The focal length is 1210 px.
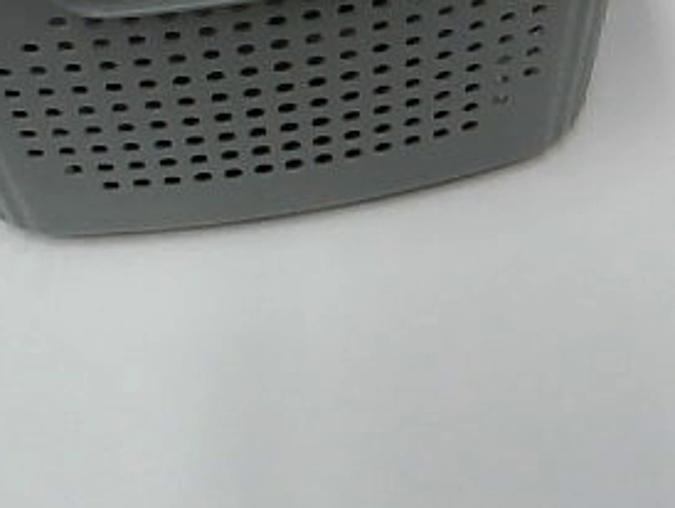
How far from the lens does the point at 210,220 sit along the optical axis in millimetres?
428

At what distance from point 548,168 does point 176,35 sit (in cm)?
16.4

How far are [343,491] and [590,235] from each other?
0.125 meters

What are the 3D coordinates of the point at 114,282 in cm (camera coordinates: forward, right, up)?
(42.7, -7.8, -1.0)

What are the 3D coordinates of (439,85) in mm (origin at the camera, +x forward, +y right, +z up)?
(387, 33, 54)

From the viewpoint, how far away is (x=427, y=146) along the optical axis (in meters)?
0.415

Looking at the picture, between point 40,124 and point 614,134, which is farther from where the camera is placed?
point 614,134

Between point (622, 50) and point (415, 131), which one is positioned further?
point (622, 50)

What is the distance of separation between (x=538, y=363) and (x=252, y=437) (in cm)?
9.5

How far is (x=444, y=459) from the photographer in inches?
15.26

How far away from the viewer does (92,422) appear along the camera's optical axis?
399 mm

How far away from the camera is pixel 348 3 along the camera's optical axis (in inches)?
13.50

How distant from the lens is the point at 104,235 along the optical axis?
0.438m

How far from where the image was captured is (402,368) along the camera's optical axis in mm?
405

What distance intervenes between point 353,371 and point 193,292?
2.48 inches

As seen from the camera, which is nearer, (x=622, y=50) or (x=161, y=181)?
(x=161, y=181)

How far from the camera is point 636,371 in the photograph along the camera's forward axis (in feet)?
1.317

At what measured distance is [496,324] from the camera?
0.412 metres

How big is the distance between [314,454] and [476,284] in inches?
3.19

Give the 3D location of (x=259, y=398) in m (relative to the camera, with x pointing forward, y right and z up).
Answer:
(0.401, -0.025, -0.046)

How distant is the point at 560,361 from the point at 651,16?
163 mm
